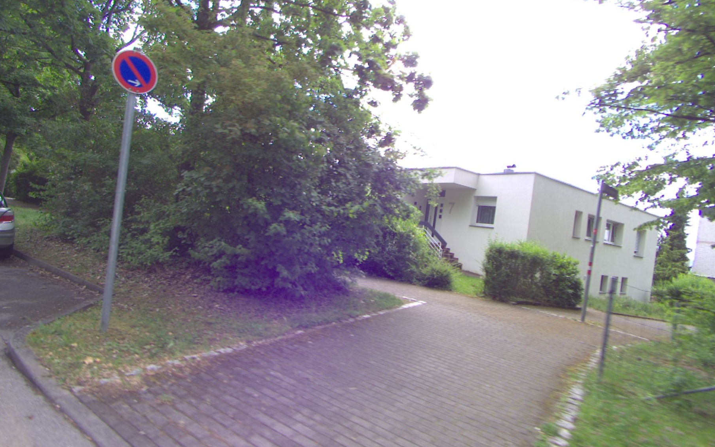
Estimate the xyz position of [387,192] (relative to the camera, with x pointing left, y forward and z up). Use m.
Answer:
(-0.66, 8.64, 0.66)

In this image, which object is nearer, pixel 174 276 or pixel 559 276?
pixel 174 276

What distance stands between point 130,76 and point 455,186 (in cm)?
1431

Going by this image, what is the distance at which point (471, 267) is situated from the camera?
16.3m

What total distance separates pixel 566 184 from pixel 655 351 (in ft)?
35.5

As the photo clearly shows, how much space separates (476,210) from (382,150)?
10008 mm

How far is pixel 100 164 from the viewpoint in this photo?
839 centimetres

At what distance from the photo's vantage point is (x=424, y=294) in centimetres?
911

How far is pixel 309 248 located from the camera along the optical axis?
19.0 feet

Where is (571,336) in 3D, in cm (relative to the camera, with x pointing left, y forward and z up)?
(-380, 687, -192)

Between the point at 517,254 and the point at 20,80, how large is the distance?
62.1 ft

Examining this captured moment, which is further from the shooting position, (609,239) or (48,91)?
(609,239)

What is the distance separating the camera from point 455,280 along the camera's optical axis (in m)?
10.7

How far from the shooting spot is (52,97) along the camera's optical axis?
15890mm

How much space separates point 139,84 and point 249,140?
5.04 ft

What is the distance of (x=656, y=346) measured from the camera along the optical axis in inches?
264

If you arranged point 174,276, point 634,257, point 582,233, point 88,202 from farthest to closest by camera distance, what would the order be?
point 634,257 > point 582,233 > point 88,202 > point 174,276

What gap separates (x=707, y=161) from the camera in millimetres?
10488

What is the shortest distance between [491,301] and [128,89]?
813 cm

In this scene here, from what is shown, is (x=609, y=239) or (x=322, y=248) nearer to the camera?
(x=322, y=248)

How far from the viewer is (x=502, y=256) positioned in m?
9.80

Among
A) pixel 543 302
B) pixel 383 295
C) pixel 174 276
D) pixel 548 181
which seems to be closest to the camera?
pixel 174 276

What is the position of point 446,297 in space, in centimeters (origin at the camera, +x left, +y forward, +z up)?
(-204, 889, -163)
